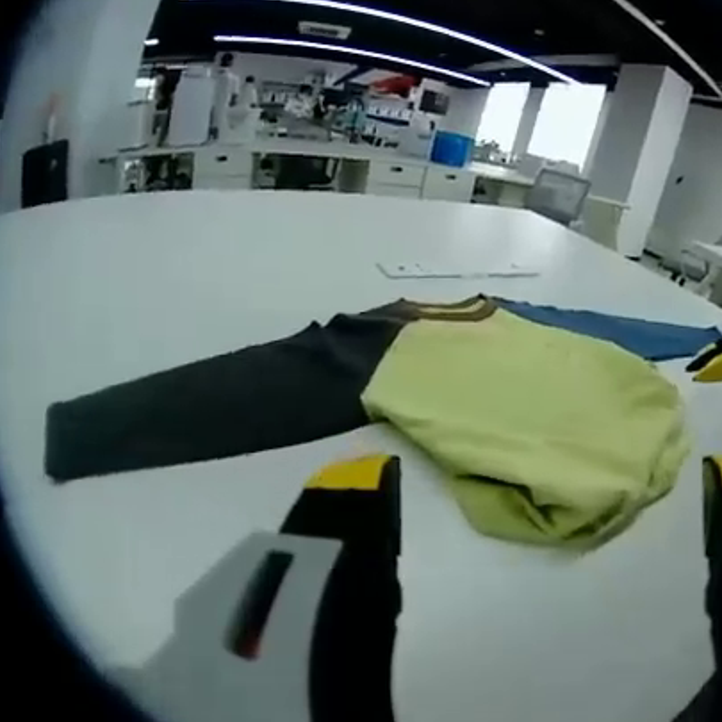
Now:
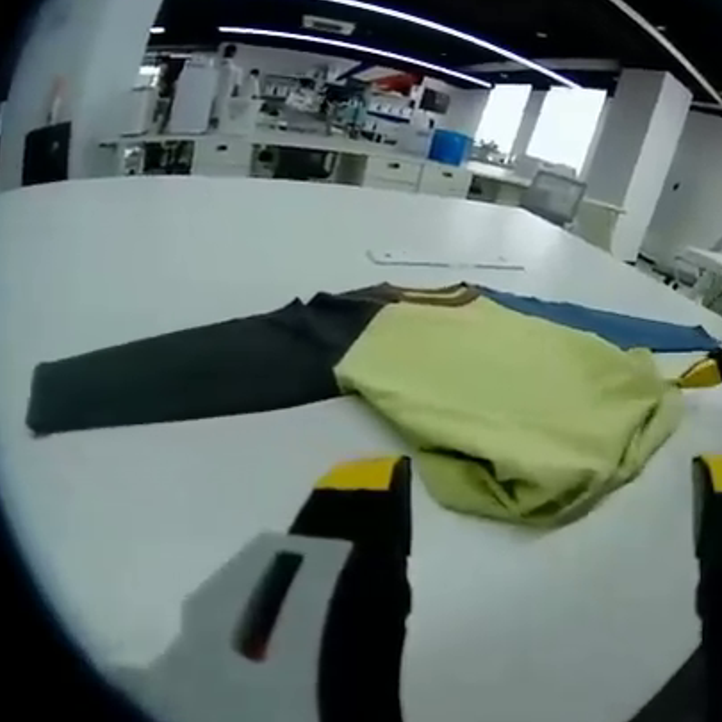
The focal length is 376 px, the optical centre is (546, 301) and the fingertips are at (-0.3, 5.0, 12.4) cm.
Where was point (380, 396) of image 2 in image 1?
[412, 424]
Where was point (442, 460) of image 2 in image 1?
[478, 486]
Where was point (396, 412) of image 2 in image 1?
[430, 441]
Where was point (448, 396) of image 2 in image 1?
[478, 419]
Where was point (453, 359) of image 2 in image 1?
[479, 378]
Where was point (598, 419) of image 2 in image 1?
[627, 436]
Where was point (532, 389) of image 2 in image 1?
[559, 406]
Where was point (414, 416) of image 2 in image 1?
[448, 443]
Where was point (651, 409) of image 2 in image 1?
[678, 421]
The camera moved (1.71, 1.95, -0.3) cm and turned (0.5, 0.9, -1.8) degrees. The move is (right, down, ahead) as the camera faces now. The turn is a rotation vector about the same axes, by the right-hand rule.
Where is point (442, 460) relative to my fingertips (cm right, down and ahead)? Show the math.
Same point in image 1: (478, 486)
Lens distortion: too large to triangulate
Depth by eye ≈ 22.8 cm
Right of the camera ≈ -6.9 cm
Down from the camera ≈ 10.6 cm
From the fingertips = (right, down, depth) - fingertips = (-6.9, 10.6, 22.8) - (-0.3, 5.0, 12.4) = (-6.6, 5.6, 10.4) cm
Would the fingertips close on that exact spot? no
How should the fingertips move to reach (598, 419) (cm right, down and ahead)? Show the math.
Same point in image 1: (627, 436)
Lens distortion: too large to triangulate
Depth by eye ≈ 32.1 cm
Right of the camera ≈ 4.6 cm
Down from the camera ≈ 10.5 cm
From the fingertips = (right, down, depth) - fingertips = (4.6, 10.5, 32.1) - (-0.3, 5.0, 12.4) = (4.9, 5.5, 19.7) cm
Would the fingertips close on that exact spot? no
